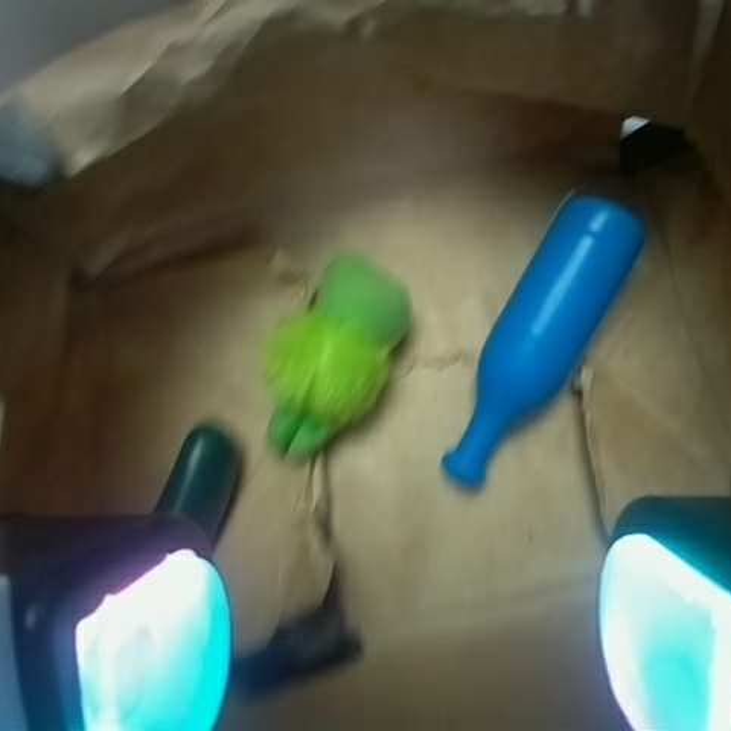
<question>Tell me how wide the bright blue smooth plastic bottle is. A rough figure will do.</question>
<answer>Around 33 millimeters</answer>
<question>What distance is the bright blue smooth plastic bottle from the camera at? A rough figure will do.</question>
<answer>Around 175 millimeters</answer>
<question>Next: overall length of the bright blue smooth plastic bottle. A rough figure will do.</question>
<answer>Around 115 millimeters</answer>
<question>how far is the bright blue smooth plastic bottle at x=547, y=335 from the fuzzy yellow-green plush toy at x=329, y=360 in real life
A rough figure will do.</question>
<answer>Around 76 millimeters</answer>
